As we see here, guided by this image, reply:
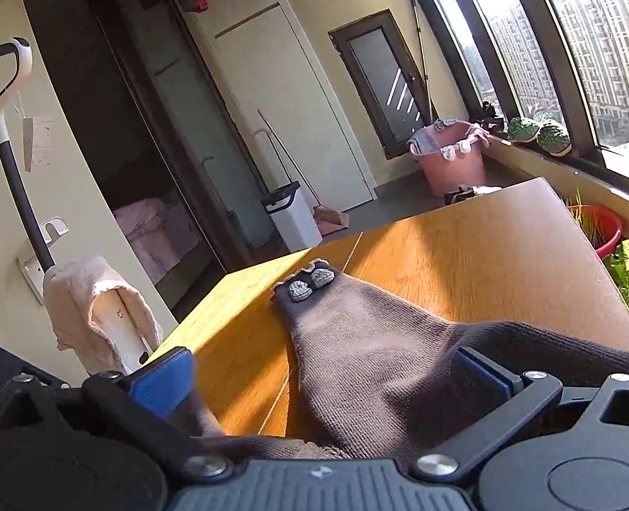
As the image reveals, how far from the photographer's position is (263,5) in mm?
2308

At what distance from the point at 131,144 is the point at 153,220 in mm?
505

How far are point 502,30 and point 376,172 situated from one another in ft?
4.709

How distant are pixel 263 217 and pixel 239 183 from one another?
289 millimetres

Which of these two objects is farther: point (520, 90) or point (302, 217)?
point (302, 217)

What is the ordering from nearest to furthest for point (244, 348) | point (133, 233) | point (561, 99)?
1. point (244, 348)
2. point (561, 99)
3. point (133, 233)

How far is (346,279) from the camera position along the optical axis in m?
0.420

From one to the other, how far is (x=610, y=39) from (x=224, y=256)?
73.50 inches

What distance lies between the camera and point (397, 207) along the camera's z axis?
2328mm

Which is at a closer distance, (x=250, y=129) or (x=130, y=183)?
(x=130, y=183)

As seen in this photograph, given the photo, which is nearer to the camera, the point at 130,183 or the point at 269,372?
the point at 269,372

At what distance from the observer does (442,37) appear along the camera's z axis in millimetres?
2267

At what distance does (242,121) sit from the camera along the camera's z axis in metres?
2.654

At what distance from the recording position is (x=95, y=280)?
56.5 centimetres

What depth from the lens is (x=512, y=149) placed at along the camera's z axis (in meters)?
1.732

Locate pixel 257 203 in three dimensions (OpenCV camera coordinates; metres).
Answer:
(-0.400, -0.359, 2.722)

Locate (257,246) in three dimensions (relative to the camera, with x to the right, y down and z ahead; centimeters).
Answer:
(-37.9, -5.9, 259.8)

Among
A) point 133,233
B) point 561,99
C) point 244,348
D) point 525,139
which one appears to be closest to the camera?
point 244,348

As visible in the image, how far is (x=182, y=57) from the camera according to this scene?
241.2cm

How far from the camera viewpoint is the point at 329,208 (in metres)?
2.515

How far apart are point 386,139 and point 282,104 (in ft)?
2.479

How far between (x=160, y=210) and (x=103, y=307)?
1951 millimetres

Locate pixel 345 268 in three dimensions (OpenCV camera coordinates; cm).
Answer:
(3.6, 1.6, 46.9)
